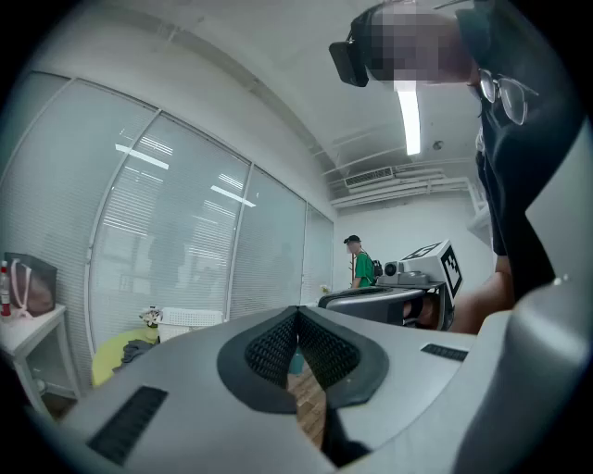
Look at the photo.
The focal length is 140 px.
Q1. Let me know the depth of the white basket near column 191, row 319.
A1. The white basket near column 191, row 319 sits about 0.64 m away.

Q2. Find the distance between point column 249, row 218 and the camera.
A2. About 1.37 m from the camera.

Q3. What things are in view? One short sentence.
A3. Two people, a gripper, glass partitions with blinds, a bag on a white table, a white basket, a cube with black-and-white markings and a ceiling light.

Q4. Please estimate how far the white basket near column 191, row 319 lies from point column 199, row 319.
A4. Straight line: 0.05 m.

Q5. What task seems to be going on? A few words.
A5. Handling or testing hand-held grippers

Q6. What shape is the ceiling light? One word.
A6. Rectangular

